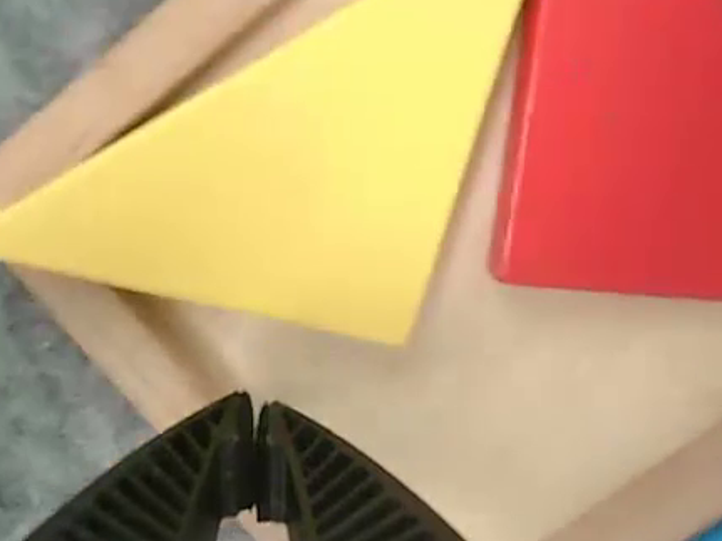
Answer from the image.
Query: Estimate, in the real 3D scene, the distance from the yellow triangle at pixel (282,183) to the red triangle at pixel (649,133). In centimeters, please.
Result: 5.9
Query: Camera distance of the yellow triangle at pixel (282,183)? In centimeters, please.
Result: 11.8
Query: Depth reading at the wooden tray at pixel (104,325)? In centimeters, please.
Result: 12.3
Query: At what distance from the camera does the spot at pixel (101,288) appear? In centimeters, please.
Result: 12.1
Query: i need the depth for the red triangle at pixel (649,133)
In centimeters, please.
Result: 12.4
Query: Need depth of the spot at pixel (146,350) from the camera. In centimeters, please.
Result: 12.4
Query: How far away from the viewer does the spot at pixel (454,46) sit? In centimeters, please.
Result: 11.9
